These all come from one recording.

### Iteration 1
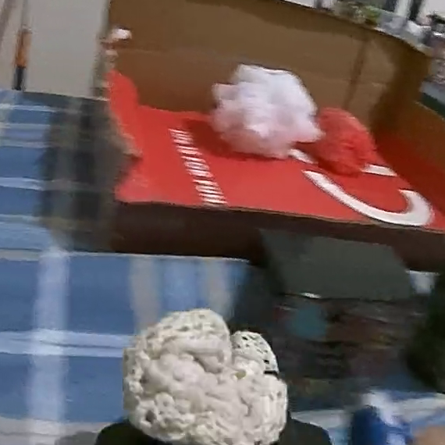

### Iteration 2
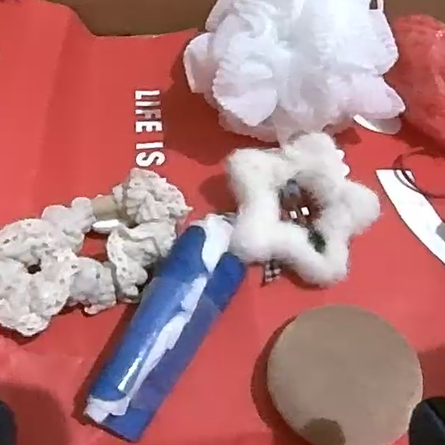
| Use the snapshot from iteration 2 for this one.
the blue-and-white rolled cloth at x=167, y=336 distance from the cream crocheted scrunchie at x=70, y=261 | 1.5 inches |
